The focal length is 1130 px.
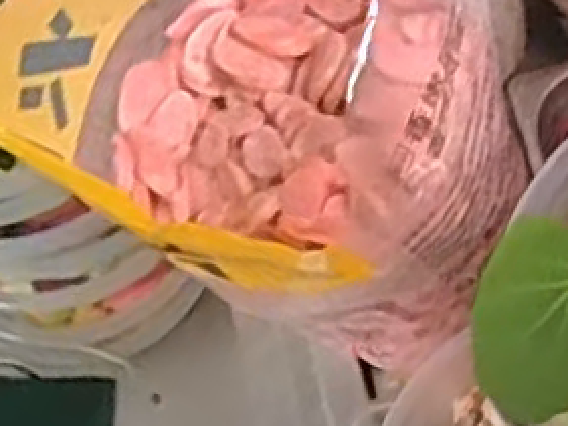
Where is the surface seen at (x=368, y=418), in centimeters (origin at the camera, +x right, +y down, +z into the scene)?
(5.2, 12.2, 68.5)

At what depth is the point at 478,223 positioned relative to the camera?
0.55 meters

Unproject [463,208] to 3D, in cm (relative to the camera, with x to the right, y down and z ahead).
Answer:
(8.3, -0.1, 52.0)

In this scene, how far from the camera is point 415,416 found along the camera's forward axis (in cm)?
63.9

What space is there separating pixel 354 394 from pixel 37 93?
0.28 m

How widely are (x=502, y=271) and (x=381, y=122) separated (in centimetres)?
9.5

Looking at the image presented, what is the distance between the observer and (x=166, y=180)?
573mm

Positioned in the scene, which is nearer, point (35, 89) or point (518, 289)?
point (518, 289)

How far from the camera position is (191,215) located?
57.0 centimetres

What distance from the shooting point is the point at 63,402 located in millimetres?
1026

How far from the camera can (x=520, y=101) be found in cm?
71.2

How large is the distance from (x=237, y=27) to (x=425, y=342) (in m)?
0.20

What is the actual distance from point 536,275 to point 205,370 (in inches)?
22.83

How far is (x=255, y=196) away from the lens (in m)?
0.54

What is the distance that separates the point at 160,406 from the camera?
101.8 centimetres

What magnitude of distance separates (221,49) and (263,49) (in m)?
0.03

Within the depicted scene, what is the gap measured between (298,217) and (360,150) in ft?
0.13

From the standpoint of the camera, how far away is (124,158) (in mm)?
576

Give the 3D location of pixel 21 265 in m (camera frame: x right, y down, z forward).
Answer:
(-0.180, 0.036, 0.859)

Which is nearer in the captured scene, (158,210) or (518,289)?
(518,289)
